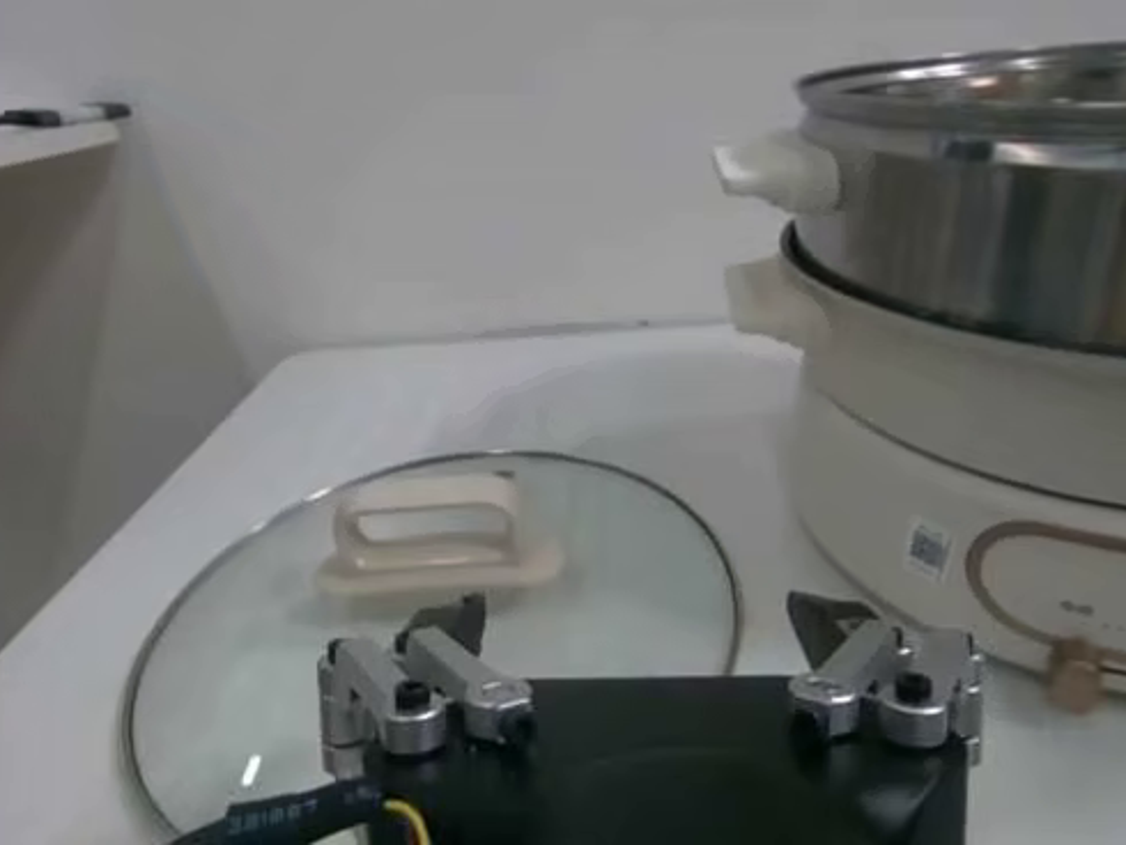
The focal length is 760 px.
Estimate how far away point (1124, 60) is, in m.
0.414
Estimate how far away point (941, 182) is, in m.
0.253
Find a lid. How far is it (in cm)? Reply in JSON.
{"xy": [617, 605], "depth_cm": 37.3}
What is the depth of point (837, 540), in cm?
35.9
